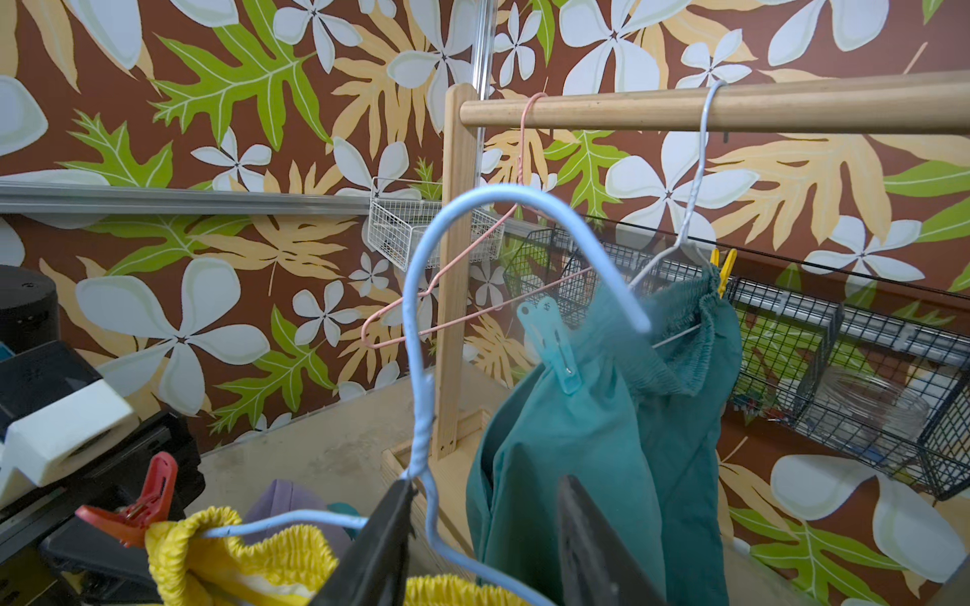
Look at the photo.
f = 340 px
The red clothespin lies roughly 19.6 cm from the fingertips.
